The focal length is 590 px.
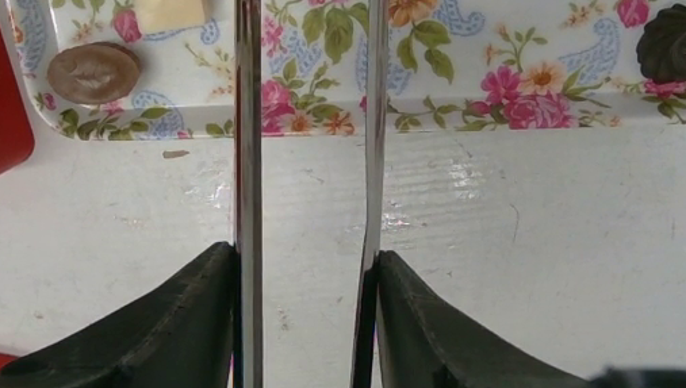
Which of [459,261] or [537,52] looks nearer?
[537,52]

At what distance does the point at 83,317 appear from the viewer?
0.303m

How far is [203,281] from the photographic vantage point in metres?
0.113

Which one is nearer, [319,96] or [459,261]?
[319,96]

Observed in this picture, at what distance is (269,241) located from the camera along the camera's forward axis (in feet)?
0.915

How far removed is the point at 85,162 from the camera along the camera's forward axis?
0.892 ft

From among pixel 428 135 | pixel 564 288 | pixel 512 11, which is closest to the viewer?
pixel 512 11

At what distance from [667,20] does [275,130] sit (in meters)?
0.157

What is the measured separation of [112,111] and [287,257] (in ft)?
0.342

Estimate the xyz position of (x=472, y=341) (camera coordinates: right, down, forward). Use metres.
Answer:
(0.019, 0.022, 0.088)

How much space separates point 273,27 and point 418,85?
0.064 meters

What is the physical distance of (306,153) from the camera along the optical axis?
26.2 cm

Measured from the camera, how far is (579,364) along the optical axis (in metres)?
0.290

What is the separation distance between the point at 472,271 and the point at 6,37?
23.5 cm

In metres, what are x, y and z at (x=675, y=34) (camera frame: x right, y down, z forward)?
(0.122, -0.059, 0.217)

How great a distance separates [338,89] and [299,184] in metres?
0.048

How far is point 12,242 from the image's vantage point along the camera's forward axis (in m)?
0.290

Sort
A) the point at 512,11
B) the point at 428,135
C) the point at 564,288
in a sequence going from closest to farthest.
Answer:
1. the point at 512,11
2. the point at 428,135
3. the point at 564,288

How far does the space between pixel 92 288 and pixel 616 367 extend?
26.5 centimetres

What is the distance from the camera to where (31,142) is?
0.268 metres

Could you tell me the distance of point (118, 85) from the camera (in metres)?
0.237

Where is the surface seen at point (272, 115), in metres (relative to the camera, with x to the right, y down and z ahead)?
(-0.030, -0.033, 0.248)

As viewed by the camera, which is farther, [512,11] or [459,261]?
[459,261]
